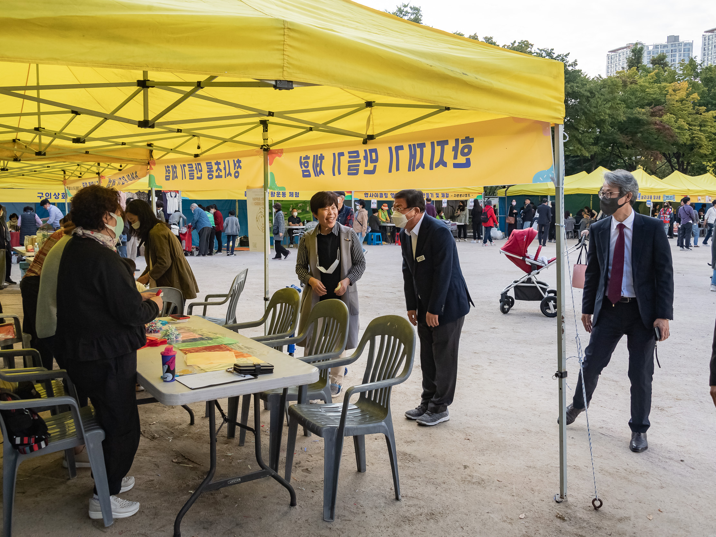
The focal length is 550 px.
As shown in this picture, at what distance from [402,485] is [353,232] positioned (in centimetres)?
239

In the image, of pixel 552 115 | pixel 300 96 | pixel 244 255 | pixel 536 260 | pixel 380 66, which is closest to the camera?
pixel 380 66

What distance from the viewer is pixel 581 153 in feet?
103

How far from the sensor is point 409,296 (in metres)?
4.37

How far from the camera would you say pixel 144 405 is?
4680 millimetres

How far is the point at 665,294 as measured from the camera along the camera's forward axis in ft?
11.6

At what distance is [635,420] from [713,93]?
44.1 metres

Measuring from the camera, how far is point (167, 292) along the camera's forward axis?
5215 millimetres

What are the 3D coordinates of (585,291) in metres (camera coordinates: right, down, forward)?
(1.68, 0.17, 4.10)

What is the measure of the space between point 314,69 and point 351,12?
137cm

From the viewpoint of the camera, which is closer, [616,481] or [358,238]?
[616,481]

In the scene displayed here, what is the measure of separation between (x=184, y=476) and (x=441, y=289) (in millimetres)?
2091

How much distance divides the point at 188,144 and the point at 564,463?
5646mm

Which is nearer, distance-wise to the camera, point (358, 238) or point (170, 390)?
point (170, 390)

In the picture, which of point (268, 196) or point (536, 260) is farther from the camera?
point (536, 260)

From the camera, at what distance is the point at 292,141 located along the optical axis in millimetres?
5667

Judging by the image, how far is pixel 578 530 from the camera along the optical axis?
2784 mm

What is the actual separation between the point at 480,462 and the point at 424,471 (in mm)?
394

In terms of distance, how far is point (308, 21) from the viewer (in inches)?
98.9

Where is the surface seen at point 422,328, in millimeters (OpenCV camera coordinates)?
(498, 459, 4241)

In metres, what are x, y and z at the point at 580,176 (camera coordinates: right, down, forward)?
(10.39, -4.30, 25.81)

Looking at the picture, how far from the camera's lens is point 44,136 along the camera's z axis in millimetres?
6282

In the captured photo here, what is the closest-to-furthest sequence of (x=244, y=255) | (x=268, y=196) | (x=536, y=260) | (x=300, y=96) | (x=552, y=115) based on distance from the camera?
(x=552, y=115), (x=300, y=96), (x=268, y=196), (x=536, y=260), (x=244, y=255)
